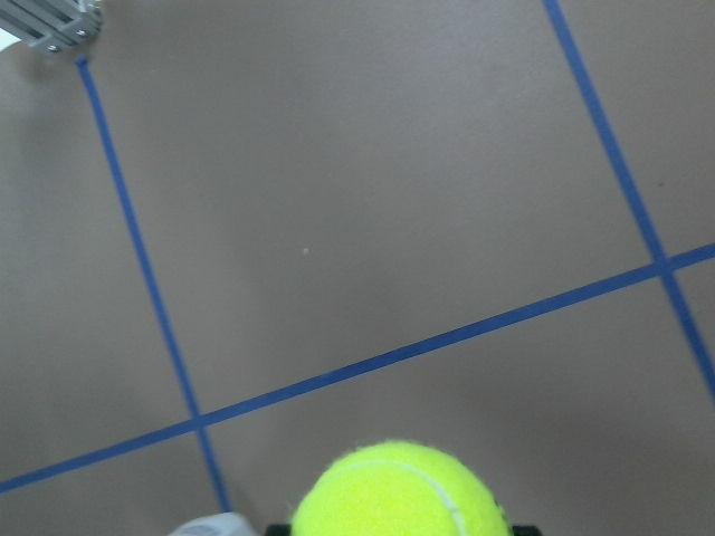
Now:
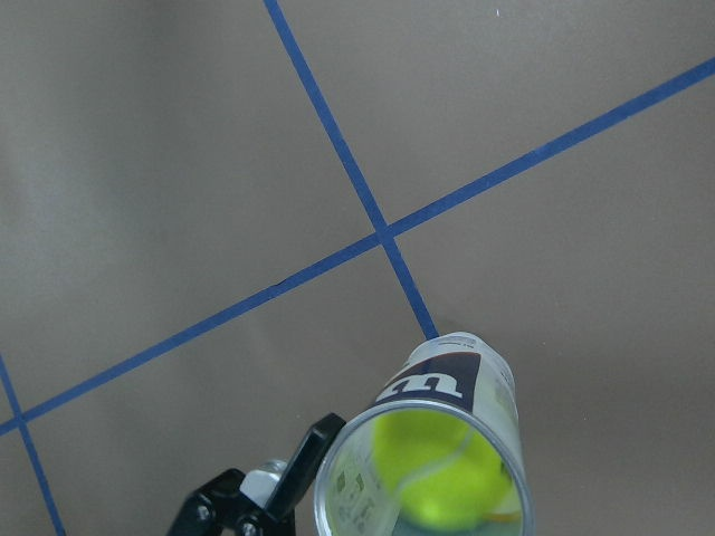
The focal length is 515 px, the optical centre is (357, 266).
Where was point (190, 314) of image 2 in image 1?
[24, 461]
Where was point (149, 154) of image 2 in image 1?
[6, 309]
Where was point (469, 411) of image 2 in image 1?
out of view
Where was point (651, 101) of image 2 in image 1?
[414, 352]
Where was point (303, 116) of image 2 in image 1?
[140, 304]
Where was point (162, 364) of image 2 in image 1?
out of view
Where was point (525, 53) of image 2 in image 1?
[323, 290]
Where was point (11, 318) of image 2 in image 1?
out of view
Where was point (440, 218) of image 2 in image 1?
[241, 417]
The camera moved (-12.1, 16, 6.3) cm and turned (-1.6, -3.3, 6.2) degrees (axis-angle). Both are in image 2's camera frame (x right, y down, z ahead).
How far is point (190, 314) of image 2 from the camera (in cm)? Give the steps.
Match in image 1: (24, 461)
Lens distortion: small
Corrected for the turn = (24, 461) rotated by (1.6, 3.3, -6.2) degrees = (89, 470)
Parallax in y = 470 - 314 = 156 px
Pixels from centre = 470 - 266 = 204 px
Depth = (focal length * move down - pixels from centre * move ahead) / parallax = (515 * 16 - 204 * 6.3) / 156 = (8240 - 1285.2) / 156 = 6954.8 / 156 = 44.6 cm
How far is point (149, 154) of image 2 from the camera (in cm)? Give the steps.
Match in image 1: (6, 309)
Lens distortion: small
Corrected for the turn = (6, 309) rotated by (1.6, 3.3, -6.2) degrees = (54, 328)
Parallax in y = 328 - 154 = 174 px
Pixels from centre = 328 - 266 = 62 px
Depth = (focal length * move down - pixels from centre * move ahead) / parallax = (515 * 16 - 62 * 6.3) / 174 = (8240 - 390.6) / 174 = 7849.4 / 174 = 45.1 cm
